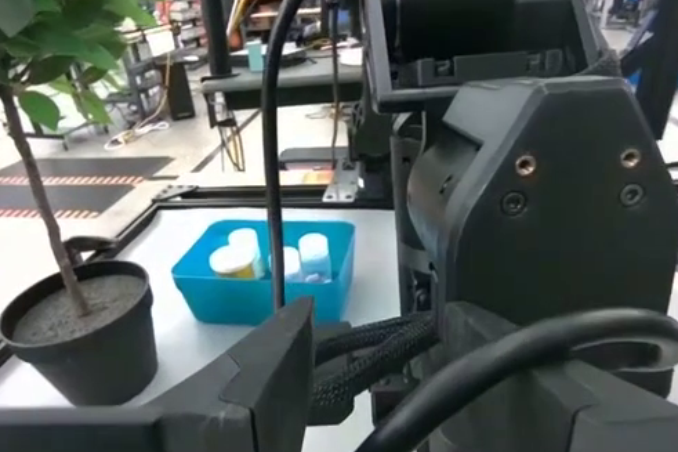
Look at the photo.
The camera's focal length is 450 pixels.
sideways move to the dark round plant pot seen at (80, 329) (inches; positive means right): -9
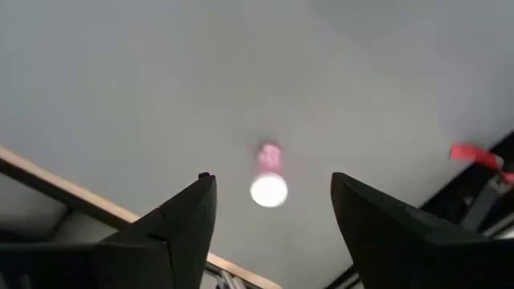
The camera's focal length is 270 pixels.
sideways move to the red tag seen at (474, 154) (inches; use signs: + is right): 7
